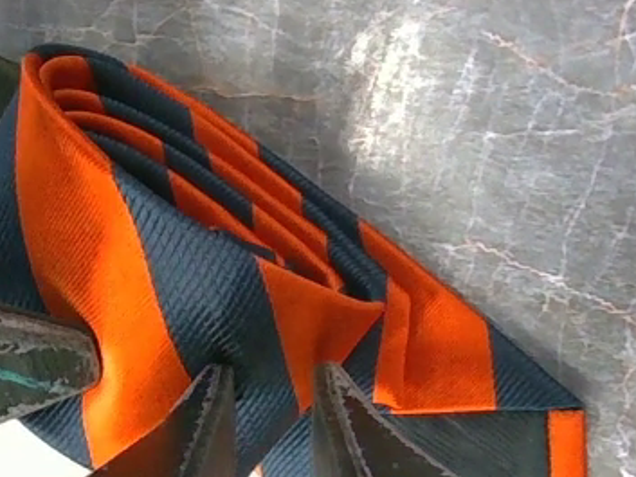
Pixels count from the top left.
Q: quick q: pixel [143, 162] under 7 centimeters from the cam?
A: no
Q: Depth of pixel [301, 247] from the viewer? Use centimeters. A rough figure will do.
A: The depth is 15 centimeters.
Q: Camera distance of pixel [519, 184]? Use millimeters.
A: It's roughly 160 millimeters from the lens.
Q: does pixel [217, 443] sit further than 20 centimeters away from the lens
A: no
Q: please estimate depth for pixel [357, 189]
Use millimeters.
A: About 172 millimeters from the camera.
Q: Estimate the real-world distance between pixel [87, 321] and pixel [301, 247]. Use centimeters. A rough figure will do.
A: Around 4 centimeters.
